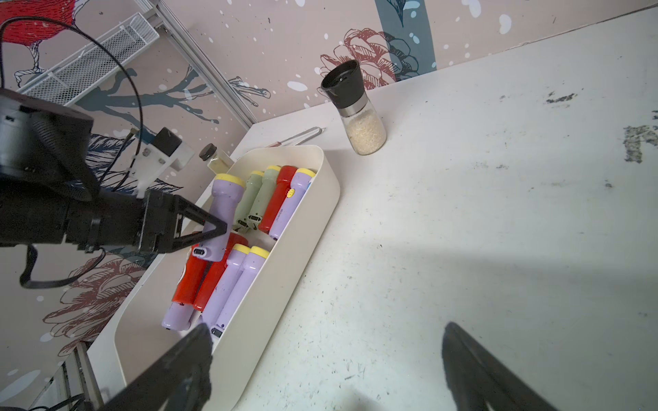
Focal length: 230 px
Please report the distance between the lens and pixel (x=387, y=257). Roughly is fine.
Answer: Approx. 28 cm
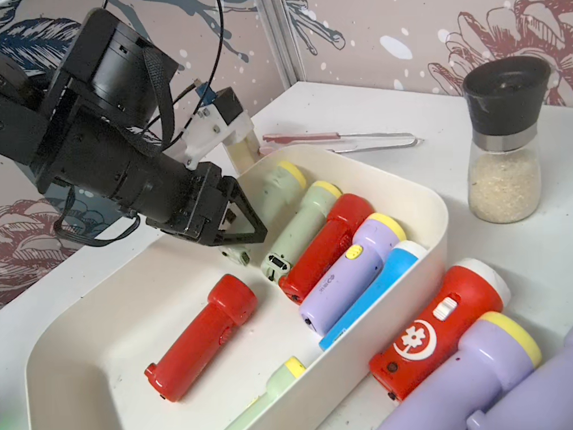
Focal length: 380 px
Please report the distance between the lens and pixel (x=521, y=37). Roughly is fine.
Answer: Approx. 50 cm
